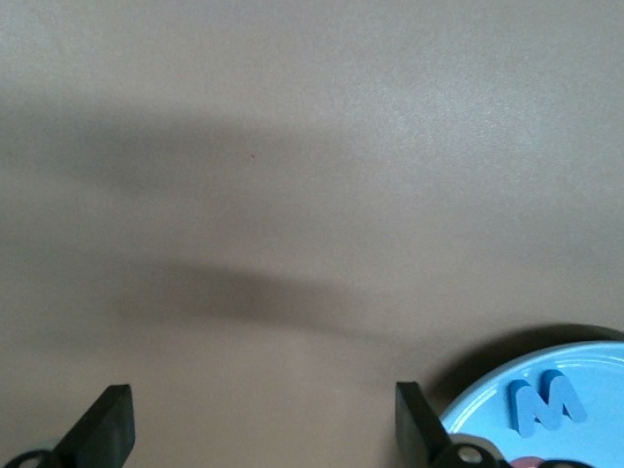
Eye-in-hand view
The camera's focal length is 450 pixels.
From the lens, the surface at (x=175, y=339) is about 0.250 meters away.
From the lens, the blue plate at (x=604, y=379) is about 0.252 meters away.
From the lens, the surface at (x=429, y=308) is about 0.247 meters away.
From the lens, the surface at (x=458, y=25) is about 0.214 meters away.
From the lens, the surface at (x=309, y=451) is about 0.268 meters away.
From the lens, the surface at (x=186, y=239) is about 0.237 meters away.
